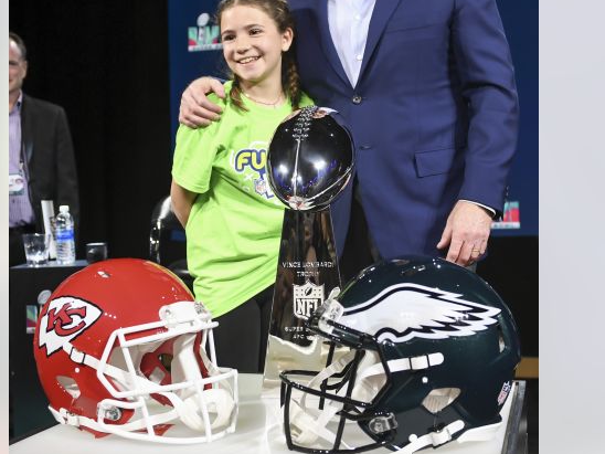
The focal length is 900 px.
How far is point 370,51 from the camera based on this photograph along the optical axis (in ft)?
6.11

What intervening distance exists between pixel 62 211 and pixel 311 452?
1.94 metres

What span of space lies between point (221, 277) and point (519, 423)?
78cm

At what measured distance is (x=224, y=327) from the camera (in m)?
1.93

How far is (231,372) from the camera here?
122 cm

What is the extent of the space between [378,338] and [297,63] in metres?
0.89

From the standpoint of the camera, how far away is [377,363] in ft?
3.83

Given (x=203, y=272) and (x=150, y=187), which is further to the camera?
(x=150, y=187)

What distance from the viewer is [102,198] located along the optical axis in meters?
2.81

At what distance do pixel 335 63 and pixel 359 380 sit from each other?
34.9 inches

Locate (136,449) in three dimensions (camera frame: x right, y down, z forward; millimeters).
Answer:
(-213, 284, 1163)

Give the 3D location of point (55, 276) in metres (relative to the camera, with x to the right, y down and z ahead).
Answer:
(-0.76, 0.15, 2.76)

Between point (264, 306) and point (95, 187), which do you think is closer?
point (264, 306)

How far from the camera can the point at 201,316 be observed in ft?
4.06

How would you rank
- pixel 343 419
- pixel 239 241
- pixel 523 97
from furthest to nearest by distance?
pixel 523 97 → pixel 239 241 → pixel 343 419

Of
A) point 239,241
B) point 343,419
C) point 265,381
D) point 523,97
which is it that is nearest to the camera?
point 343,419

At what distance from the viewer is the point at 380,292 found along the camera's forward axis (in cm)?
119

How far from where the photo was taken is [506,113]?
1816 millimetres

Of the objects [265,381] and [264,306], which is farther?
[264,306]

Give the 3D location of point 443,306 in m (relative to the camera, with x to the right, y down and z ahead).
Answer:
(0.18, 0.10, 1.17)

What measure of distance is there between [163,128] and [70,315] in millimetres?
1500

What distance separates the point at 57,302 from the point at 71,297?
0.02 meters

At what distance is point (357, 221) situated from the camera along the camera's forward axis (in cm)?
190
